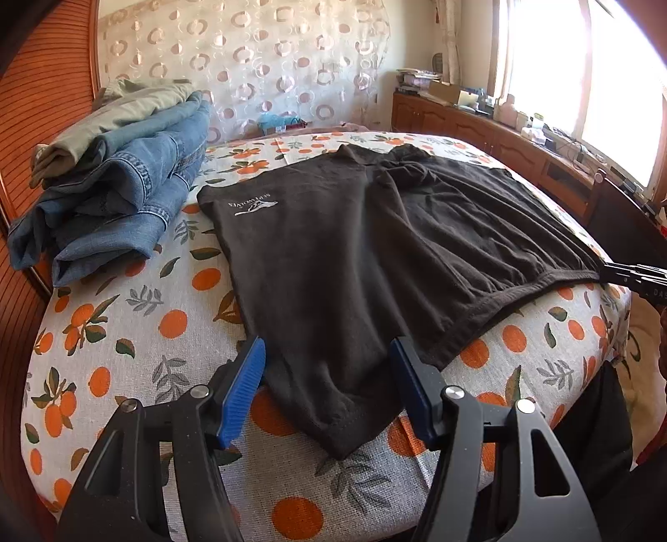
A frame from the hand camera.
Prompt: Camera distance of the orange-print bedsheet located at [138, 334]?
Response: About 123 millimeters.

Prompt: I need to know if the dark brown shorts located at [375, 259] is closer than 200 millimeters to the camera. Reply YES or NO.
Response: YES.

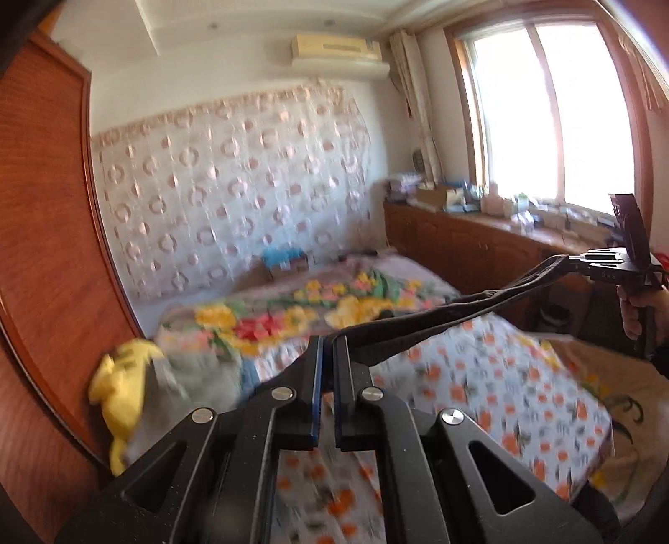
Prompt: Camera distance of the spot at pixel [406, 164]?
Response: About 2196 millimeters.

Prompt: I need to know if the orange-print sheet located at [481, 376] is closer than 240 millimeters to the camera. Reply YES or NO.
Response: NO.

